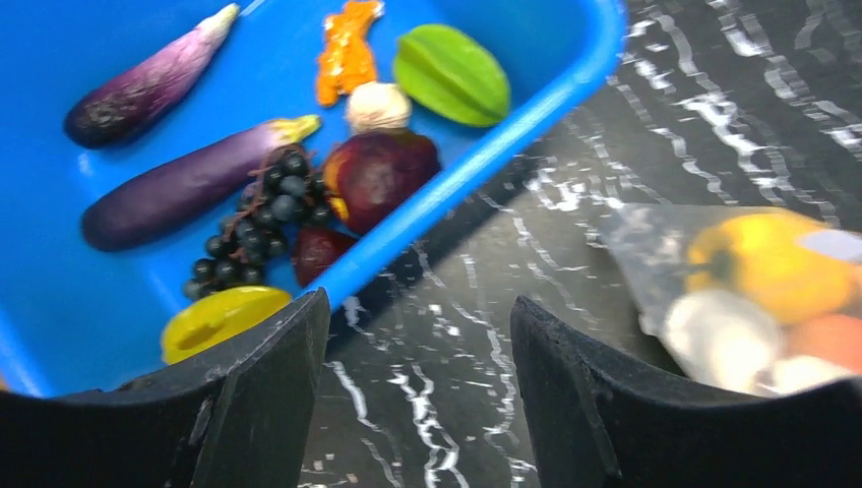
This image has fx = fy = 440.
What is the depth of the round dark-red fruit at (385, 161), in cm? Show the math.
True size ≈ 6.9 cm
Edges: (342, 198), (418, 134)
Size in pixels = √((418 - 342)² + (198 - 134)²) = 99 px
Distance = focal length × true size / size in pixels = 440 × 6.9 / 99 = 30.7 cm
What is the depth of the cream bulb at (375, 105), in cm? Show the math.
True size ≈ 4.7 cm
Edges: (347, 110), (409, 101)
Size in pixels = √((409 - 347)² + (110 - 101)²) = 63 px
Distance = focal length × true size / size in pixels = 440 × 4.7 / 63 = 32.8 cm
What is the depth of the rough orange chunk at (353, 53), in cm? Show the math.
True size ≈ 4.0 cm
Edges: (324, 51), (372, 55)
Size in pixels = √((372 - 324)² + (55 - 51)²) = 48 px
Distance = focal length × true size / size in pixels = 440 × 4.0 / 48 = 36.7 cm
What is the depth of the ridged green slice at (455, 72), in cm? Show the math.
True size ≈ 5.8 cm
Edges: (431, 111), (475, 42)
Size in pixels = √((475 - 431)² + (111 - 42)²) = 82 px
Distance = focal length × true size / size in pixels = 440 × 5.8 / 82 = 31.1 cm
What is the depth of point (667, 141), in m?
0.336
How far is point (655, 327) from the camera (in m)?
0.319
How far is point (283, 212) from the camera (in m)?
0.307
